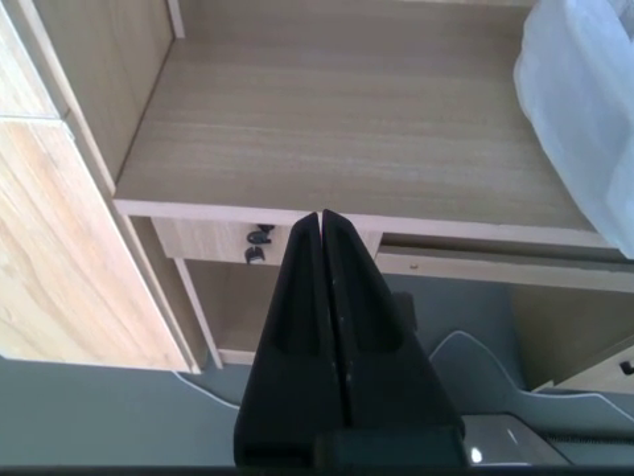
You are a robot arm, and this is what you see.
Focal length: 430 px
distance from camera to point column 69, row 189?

~45.3 centimetres.

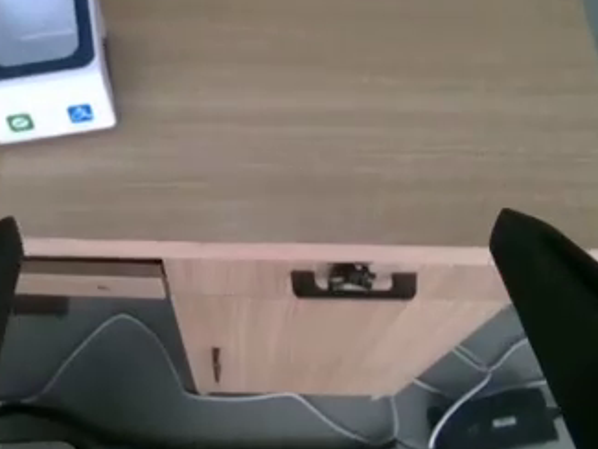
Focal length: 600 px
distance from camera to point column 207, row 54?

~51.1 centimetres.

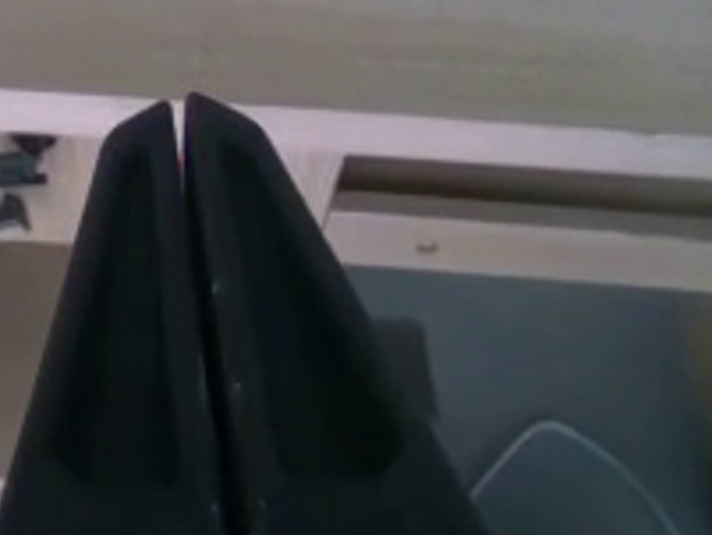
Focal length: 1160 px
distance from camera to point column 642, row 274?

~64.5 centimetres.

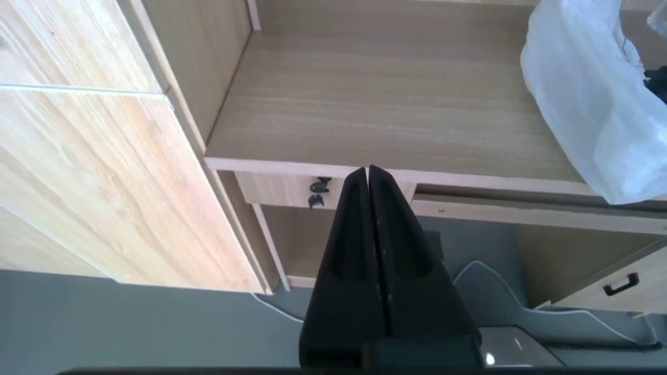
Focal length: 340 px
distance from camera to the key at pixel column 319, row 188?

~52.4 centimetres.

